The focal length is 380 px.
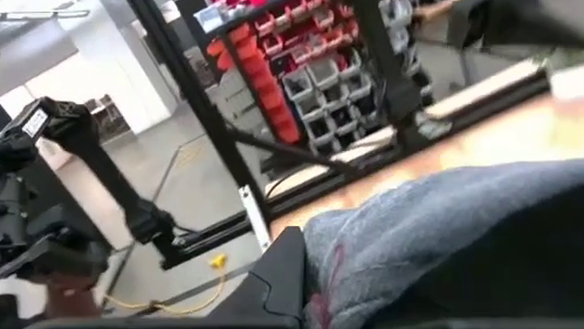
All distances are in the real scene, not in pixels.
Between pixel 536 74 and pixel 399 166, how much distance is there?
0.363 meters

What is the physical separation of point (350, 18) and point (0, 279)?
2279mm

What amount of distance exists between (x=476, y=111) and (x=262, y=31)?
5.909ft

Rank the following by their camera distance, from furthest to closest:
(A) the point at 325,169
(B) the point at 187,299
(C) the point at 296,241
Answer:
(B) the point at 187,299 → (A) the point at 325,169 → (C) the point at 296,241

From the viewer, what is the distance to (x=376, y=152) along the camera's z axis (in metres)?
0.870

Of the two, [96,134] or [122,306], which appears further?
[122,306]

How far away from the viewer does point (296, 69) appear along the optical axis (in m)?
2.531

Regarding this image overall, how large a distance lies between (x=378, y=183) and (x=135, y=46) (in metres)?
4.832

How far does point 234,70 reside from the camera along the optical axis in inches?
111.02

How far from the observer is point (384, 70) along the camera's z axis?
0.752 metres

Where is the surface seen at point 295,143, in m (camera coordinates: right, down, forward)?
(0.023, -0.163, 2.976)

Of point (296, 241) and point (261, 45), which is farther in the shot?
point (261, 45)

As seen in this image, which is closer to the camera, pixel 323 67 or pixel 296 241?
pixel 296 241

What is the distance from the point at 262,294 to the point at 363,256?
0.067ft

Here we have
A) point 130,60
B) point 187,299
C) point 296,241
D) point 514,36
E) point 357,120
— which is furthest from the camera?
point 130,60

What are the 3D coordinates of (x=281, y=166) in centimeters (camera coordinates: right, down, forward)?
(-8.7, 2.1, 294.4)

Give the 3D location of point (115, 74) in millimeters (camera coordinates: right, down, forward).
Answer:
(-2322, -1182, 4803)

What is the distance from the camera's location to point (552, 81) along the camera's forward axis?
74.3cm

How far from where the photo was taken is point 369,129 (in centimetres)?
261.4

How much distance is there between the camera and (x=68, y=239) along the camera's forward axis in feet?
1.505

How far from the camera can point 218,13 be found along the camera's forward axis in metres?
2.740

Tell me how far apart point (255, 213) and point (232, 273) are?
1610 mm

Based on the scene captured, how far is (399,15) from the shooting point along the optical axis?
2255mm
